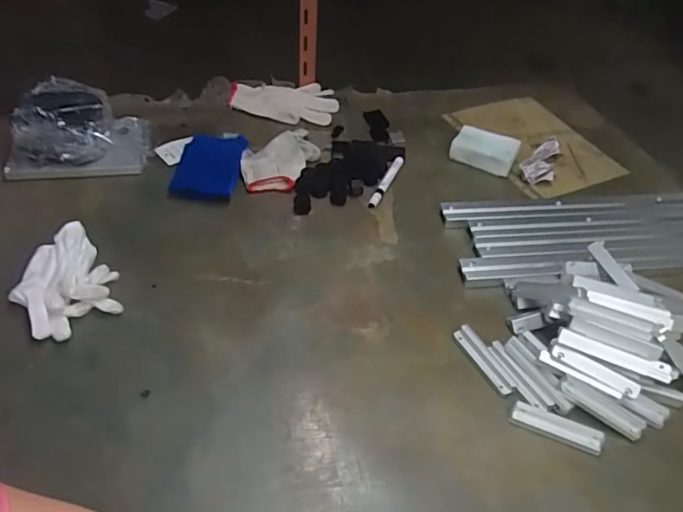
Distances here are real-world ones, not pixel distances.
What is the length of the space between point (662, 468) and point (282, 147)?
0.704m

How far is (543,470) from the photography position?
57.2 centimetres

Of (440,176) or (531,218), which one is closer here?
(531,218)

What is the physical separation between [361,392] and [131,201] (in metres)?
0.477

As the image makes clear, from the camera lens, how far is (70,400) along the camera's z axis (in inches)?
22.88

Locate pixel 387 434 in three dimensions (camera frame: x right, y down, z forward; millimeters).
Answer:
(51, 199, 587)

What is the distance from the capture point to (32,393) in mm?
580

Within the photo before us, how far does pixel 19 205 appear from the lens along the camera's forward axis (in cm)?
77.4

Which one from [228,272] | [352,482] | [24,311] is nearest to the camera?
[352,482]

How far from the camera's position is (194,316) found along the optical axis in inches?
27.22

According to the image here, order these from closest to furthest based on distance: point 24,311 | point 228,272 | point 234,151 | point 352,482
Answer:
point 352,482
point 24,311
point 228,272
point 234,151

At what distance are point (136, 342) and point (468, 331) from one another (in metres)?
0.420

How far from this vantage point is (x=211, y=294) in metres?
0.721

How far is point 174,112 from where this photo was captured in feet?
3.375

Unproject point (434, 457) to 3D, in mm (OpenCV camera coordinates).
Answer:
(101, 219, 570)

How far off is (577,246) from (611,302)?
18.5 centimetres

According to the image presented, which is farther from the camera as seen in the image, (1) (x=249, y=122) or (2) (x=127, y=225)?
(1) (x=249, y=122)

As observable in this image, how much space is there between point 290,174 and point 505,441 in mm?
538

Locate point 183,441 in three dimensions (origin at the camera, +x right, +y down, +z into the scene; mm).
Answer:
(-170, 200, 566)

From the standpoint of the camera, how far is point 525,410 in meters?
0.609

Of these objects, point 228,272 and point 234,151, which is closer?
point 228,272

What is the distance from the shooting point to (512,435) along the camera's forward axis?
23.53 inches

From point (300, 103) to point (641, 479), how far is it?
0.839 m
